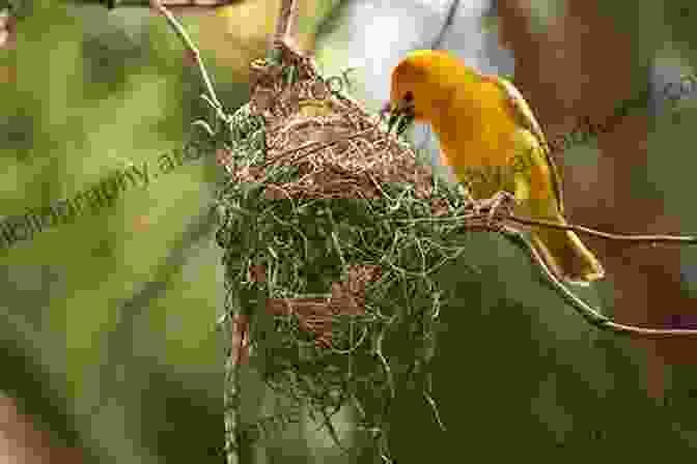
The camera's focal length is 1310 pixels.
### i need the depth for the hanging woven nest
51 centimetres

### i need the depth for the spot at pixel <684, 106>
65 centimetres

### i need the depth for the spot at pixel <82, 201>
67 centimetres

### i need the depth for the spot at pixel <321, 369>
53 centimetres

